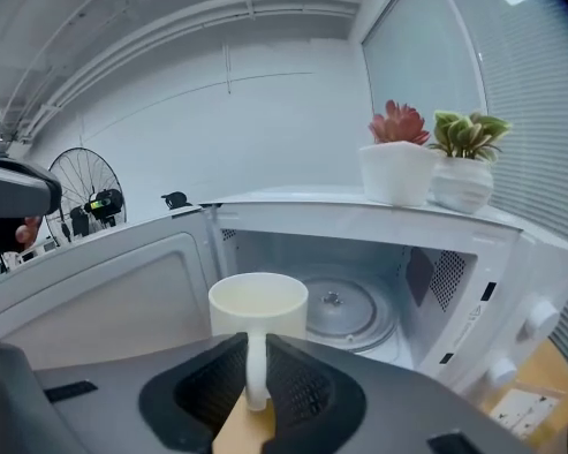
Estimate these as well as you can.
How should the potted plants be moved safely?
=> Grip each one by its pot, keep it upright, and avoid squeezing the leaves.
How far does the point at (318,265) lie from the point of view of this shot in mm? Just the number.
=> 455
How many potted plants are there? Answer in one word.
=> Two
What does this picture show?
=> A gripper holds a cream-colored mug by its handle in front of an open white microwave with two potted plants on top.
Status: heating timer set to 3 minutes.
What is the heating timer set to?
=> 3 minutes
